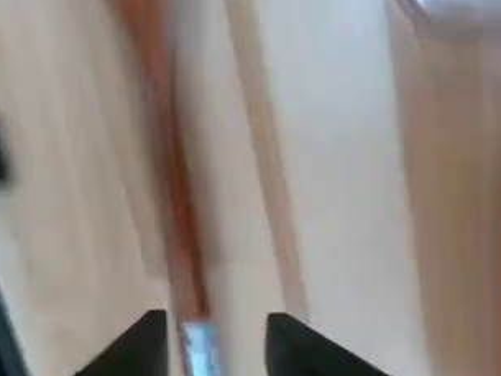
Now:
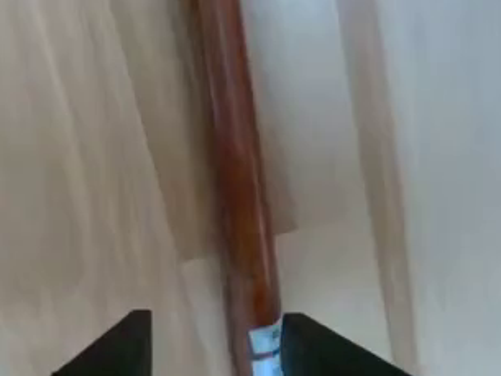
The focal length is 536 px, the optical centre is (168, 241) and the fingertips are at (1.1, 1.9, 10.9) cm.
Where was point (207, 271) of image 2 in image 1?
[164, 280]
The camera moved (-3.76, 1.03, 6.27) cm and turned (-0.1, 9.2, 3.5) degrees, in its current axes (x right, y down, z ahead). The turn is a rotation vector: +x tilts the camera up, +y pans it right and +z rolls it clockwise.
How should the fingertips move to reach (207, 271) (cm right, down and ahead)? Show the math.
Match in image 1: (164, 280)
Lens distortion: small
Without the rotation = (164, 280) rotated by (0.1, -9.2, -3.5) degrees = (80, 282)
Parallax in x = 80 - 207 = -127 px
Pixels from centre = 80 - 168 = -88 px
Depth = (focal length × move right - pixels from centre × move ahead) / parallax = (536 × (-3.76) - (-88) × 6.27) / (-127) = (-2015.36 - (-551.76)) / (-127) = -1463.6 / (-127) = 11.5 cm
Right of the camera = (x - centre x) × depth / focal length = (207 - 168) × 11.5 / 536 = 0.8 cm
Down from the camera = (y - centre y) × depth / focal length = (271 - 241) × 11.5 / 536 = 0.6 cm
From the fingertips = (right, down, depth) - fingertips = (0.8, 0.6, 11.5) - (1.1, 1.9, 10.9) = (-0.3, -1.3, 0.6) cm
If I closed now, would that point be between the fingertips? maybe
